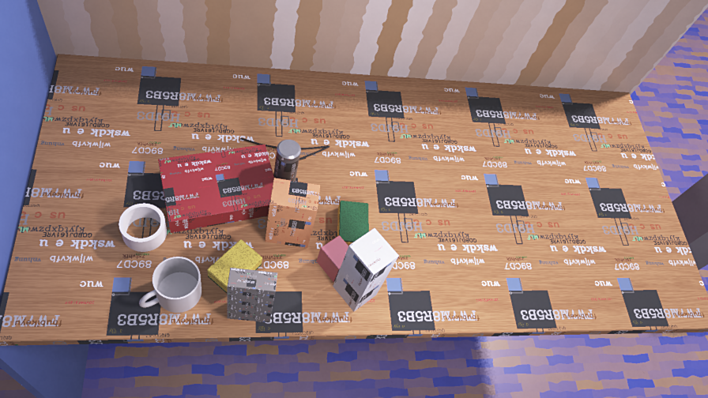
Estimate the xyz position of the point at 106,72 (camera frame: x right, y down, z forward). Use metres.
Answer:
(-0.621, -0.318, 1.504)

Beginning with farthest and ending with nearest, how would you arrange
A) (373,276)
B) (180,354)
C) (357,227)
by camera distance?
(180,354) → (357,227) → (373,276)

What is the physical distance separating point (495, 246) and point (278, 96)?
67.1 cm

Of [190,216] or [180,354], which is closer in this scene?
[190,216]

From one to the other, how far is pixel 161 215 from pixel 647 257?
1182 millimetres

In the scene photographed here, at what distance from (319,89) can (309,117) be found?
0.100 meters

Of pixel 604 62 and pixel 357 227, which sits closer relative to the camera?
pixel 357 227

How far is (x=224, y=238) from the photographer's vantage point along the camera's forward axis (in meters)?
1.334

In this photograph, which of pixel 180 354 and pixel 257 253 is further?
pixel 180 354

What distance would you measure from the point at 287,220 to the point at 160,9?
23.71 inches

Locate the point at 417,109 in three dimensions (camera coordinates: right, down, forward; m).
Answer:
(0.173, -0.243, 1.628)

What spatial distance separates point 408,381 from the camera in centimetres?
207.0

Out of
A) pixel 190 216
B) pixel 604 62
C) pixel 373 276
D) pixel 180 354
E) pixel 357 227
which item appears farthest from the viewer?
pixel 180 354

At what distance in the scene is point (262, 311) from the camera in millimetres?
1200

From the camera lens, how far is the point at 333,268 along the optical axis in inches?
50.63

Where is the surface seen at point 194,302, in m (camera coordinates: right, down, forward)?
(-0.326, 0.211, 1.230)

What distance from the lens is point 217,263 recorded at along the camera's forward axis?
126.3cm

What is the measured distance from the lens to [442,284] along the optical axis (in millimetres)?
1374

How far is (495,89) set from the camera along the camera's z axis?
172.0cm

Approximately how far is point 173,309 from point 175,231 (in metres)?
0.185

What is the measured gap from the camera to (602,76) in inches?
68.51

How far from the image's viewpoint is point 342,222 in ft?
4.496

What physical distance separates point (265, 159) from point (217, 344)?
887mm
